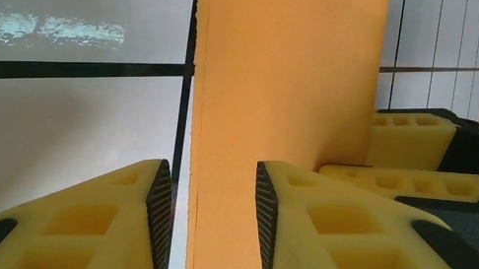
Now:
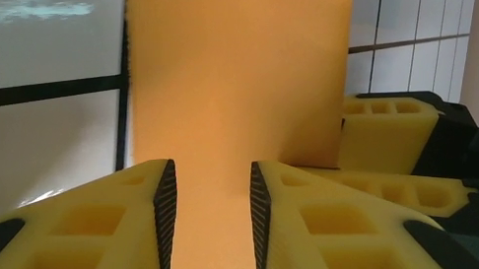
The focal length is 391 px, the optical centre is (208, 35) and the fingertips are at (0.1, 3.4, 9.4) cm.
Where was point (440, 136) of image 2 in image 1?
[457, 145]
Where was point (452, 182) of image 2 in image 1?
[475, 177]
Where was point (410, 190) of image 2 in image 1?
[438, 183]
